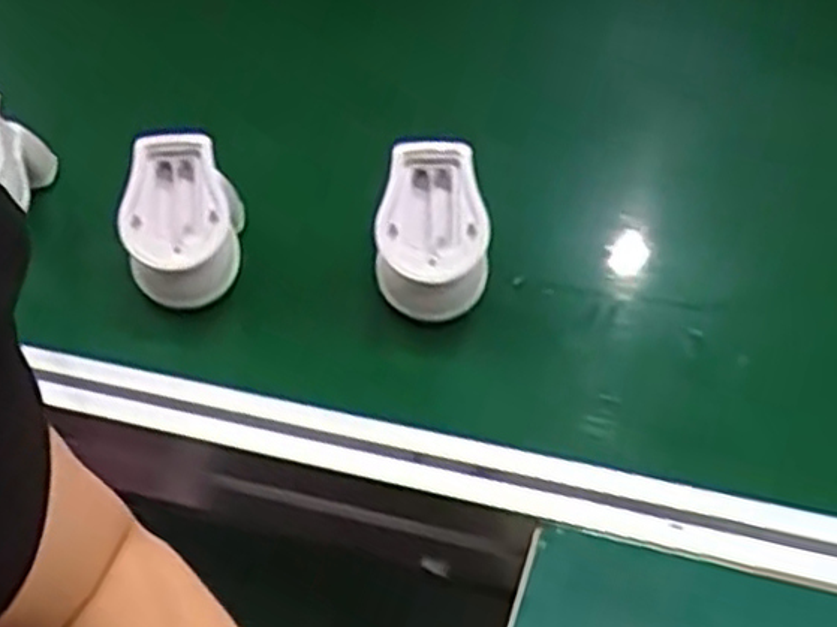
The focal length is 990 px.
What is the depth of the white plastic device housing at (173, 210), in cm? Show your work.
Edge pixels: (180, 132), (180, 310)
Actual size ≈ 10.6 cm
Size in pixels = 310 − 132 = 178 px
Distance from the camera = focal length × actual size ÷ size in pixels = 990 × 10.6 ÷ 178 = 59.0 cm
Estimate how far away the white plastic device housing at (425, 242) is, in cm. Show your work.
Edge pixels: (431, 140), (431, 322)
Actual size ≈ 10.4 cm
Size in pixels = 322 − 140 = 182 px
Distance from the camera = focal length × actual size ÷ size in pixels = 990 × 10.4 ÷ 182 = 56.6 cm
